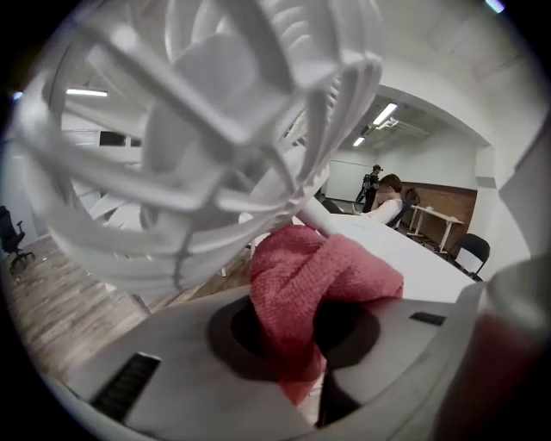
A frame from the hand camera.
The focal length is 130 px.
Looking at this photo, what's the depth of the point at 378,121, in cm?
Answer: 246.7 cm
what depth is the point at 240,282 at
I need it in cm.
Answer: 105.3 cm
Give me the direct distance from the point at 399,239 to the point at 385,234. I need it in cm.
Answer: 7.1 cm
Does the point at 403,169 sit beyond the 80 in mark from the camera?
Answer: Yes
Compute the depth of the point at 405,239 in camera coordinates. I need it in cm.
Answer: 49.5 cm
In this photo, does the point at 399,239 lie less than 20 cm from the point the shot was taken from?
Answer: No
